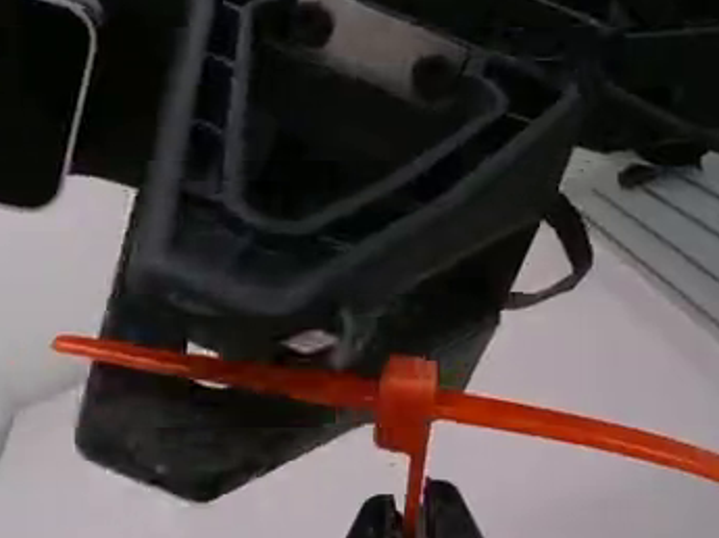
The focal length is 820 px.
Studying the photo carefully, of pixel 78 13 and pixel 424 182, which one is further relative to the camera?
pixel 78 13

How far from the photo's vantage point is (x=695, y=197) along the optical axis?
0.774 m

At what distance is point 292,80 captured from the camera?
0.134 metres

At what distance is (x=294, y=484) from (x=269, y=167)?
1.851 feet

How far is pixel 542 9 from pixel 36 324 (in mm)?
886

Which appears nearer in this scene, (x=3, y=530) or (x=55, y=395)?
(x=3, y=530)

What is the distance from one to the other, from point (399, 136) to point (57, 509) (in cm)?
72.5

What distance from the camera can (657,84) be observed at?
0.221 metres

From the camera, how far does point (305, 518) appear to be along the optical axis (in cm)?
63.2

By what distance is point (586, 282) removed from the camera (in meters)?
0.774

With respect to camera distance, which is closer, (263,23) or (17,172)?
(263,23)

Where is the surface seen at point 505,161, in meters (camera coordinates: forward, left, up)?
(0.113, -0.021, 0.015)

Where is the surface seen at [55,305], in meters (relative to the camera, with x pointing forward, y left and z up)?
(0.923, 0.336, -0.040)

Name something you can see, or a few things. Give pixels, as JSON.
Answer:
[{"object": "cable tie", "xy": [407, 399]}]

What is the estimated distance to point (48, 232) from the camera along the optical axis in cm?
88.8

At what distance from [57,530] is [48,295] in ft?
0.932

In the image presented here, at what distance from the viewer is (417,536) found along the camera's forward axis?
82 mm

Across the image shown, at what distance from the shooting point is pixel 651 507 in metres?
0.523
